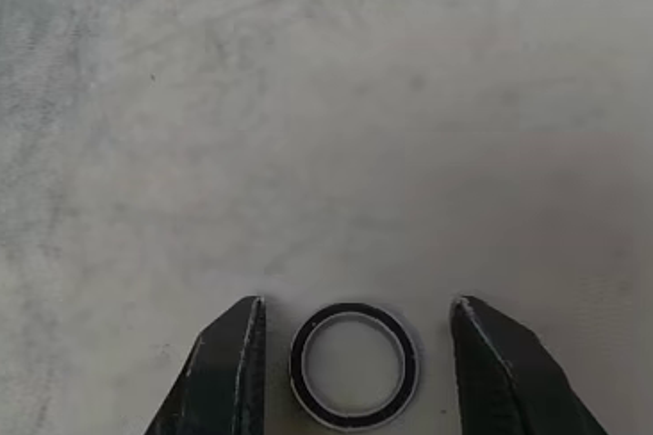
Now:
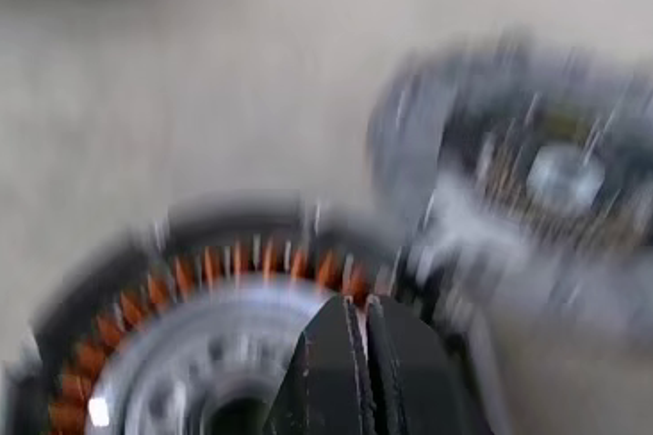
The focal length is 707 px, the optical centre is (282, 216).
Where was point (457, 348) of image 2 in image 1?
on the gripper
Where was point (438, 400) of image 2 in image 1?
on the gripper
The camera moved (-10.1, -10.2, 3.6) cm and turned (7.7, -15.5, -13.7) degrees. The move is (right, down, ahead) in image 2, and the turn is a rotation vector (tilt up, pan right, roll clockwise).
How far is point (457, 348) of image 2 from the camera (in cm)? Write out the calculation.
Same point in image 1: it moves with the camera, so can't triangulate
Depth ~ 11.8 cm
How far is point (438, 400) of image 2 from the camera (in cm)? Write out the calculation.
Same point in image 1: it moves with the camera, so can't triangulate
Depth ~ 7.2 cm
